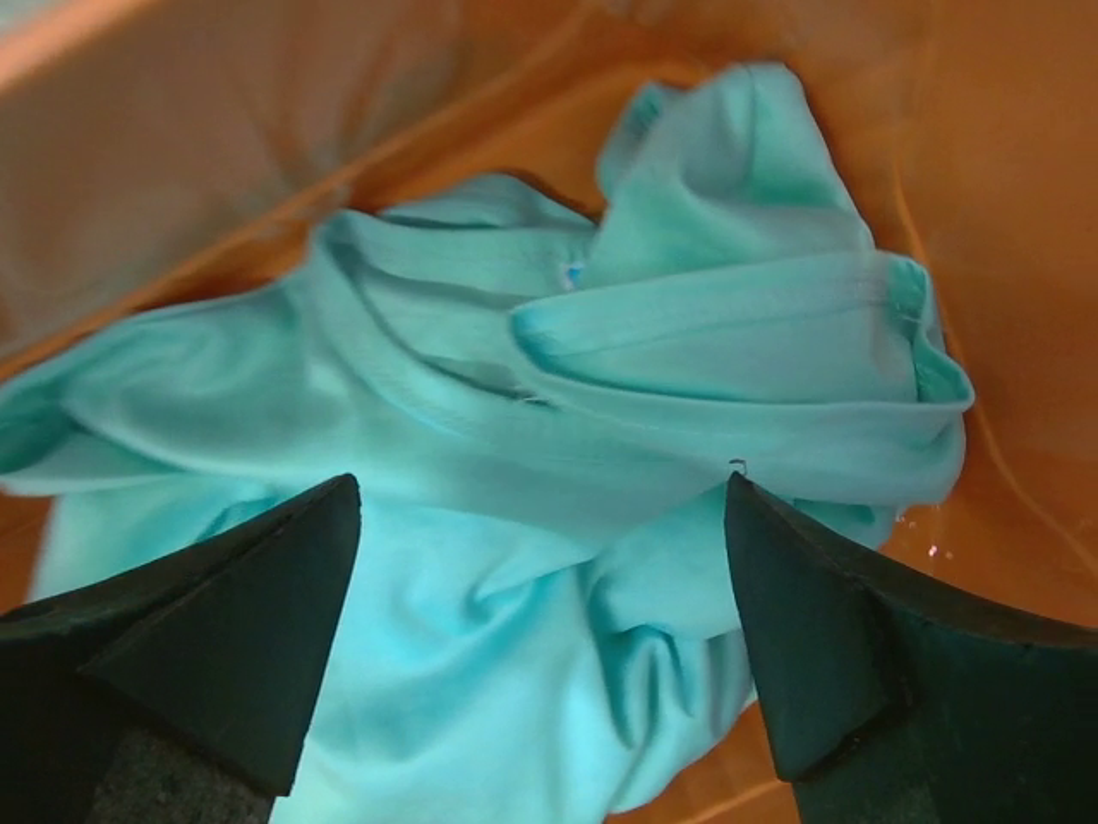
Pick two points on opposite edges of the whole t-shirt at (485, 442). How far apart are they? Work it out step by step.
True size ≈ 20.6 cm
Endpoints: (373, 217), (659, 790)
Apparent size = √((659 - 373)² + (790 - 217)²) = 640 px
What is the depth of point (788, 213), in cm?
18.4
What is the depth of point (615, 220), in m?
0.189
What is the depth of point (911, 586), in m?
0.085
